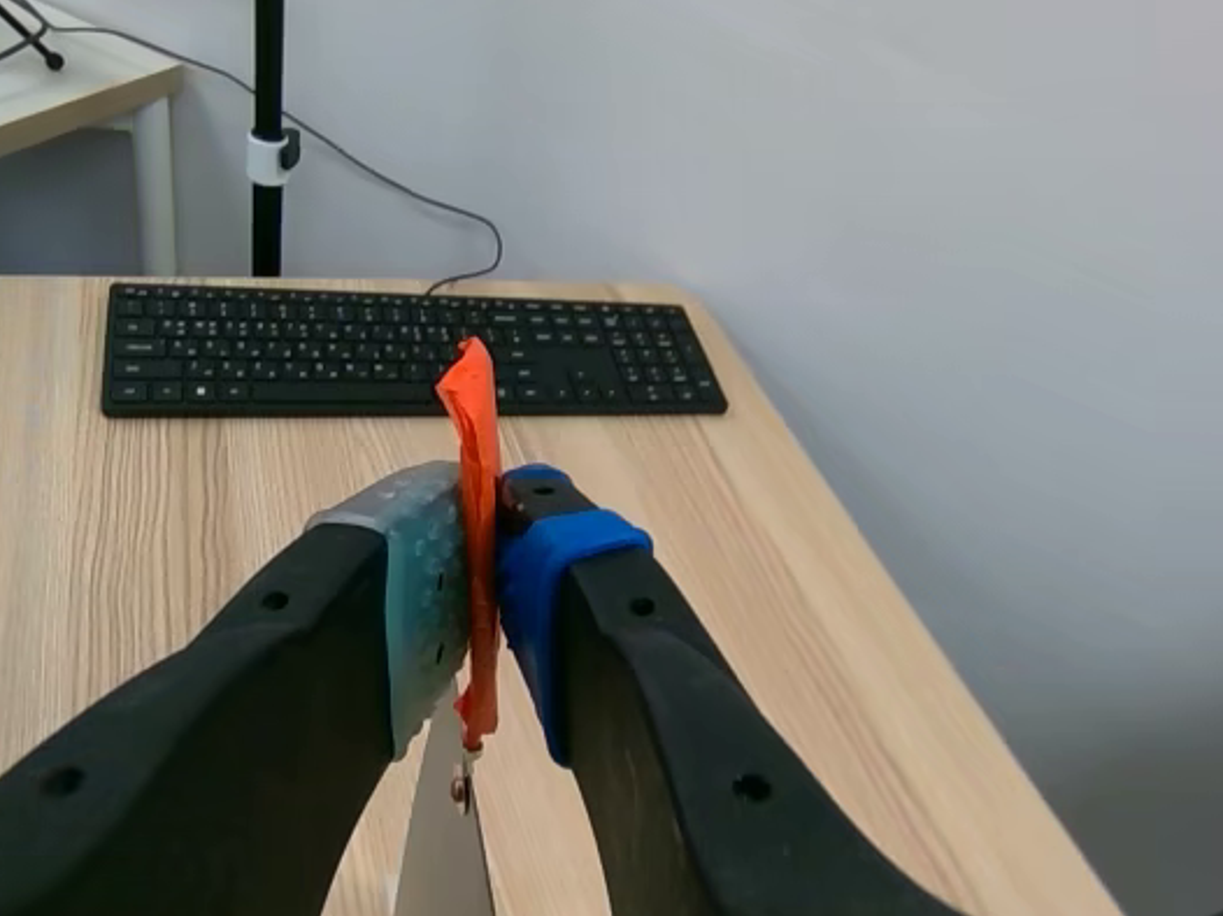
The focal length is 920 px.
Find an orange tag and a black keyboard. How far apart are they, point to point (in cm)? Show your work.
Orange tag: at (480, 556), depth ≈ 12.3 cm
Black keyboard: at (410, 345), depth ≈ 61.3 cm
Offset across the image ≈ 14.0 cm
Depth offset = 61.3 - 12.3 = 49.0 cm
Distance = sqrt(offset across the image^2 + depth offset^2) = sqrt(14.0^2 + 49.0^2) = 51.0 cm
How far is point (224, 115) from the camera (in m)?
0.851
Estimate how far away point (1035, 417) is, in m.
0.715
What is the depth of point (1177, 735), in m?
0.830
